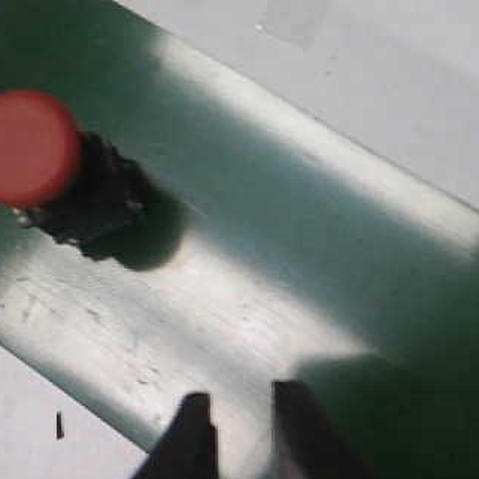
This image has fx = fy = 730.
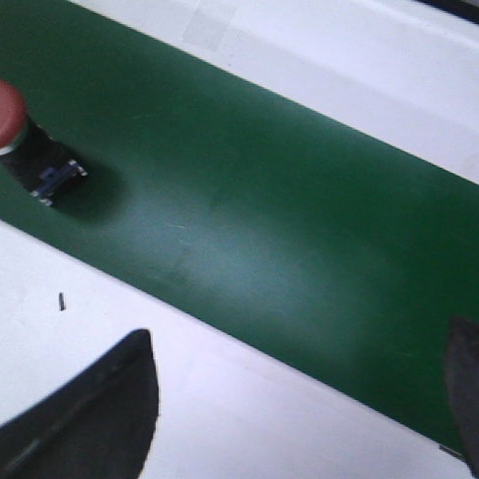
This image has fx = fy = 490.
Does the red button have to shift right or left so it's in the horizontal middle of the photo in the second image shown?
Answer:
right
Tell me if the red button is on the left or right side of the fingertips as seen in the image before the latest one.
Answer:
left
